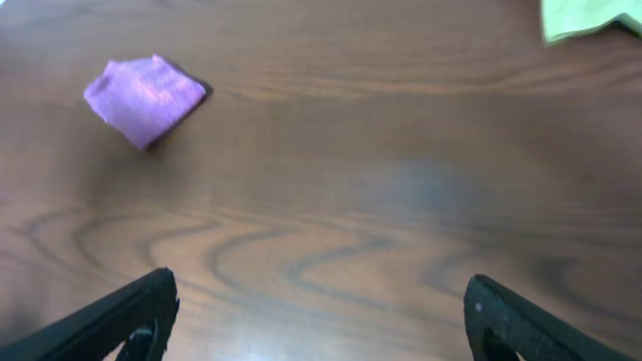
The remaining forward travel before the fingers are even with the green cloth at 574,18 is 0.32 metres.
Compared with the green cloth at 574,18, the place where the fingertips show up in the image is lower.
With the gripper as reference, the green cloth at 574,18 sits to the right.
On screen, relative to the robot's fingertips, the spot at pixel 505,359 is lower.
